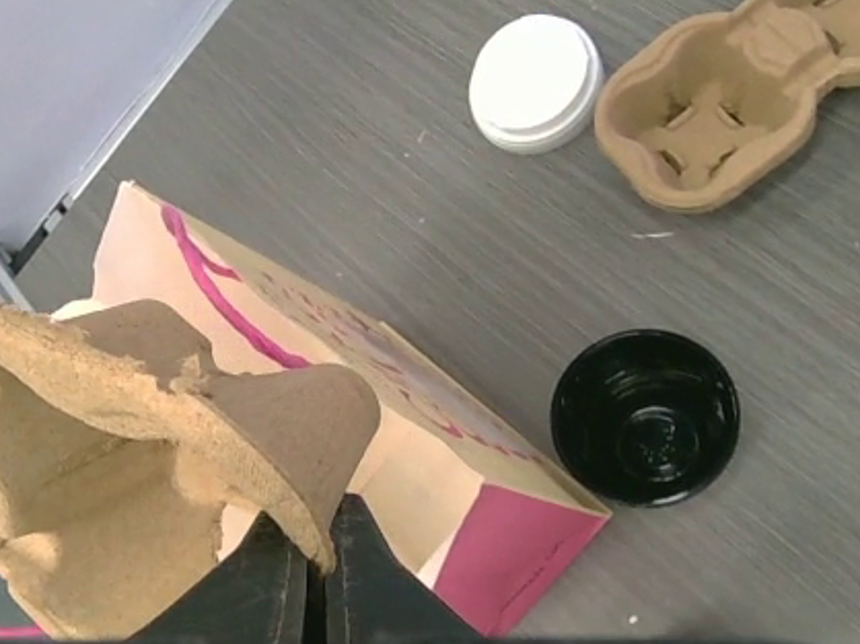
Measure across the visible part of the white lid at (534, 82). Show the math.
Real span: about 9.0 cm
Opposite edges: (510, 150), (558, 17)
Span in pixels = sqrt((558 - 510)^2 + (150 - 17)^2) = 141 px
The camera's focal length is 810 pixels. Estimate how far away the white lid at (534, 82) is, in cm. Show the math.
Distance from the camera = focal length * real span / span in pixels = 810 * 9.0 / 141 = 51.7 cm
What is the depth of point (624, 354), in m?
0.420
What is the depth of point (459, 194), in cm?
57.7
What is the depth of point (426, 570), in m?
0.263
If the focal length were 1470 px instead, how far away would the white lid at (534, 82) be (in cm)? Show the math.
Distance from the camera = focal length * real span / span in pixels = 1470 * 9.0 / 141 = 93.8 cm
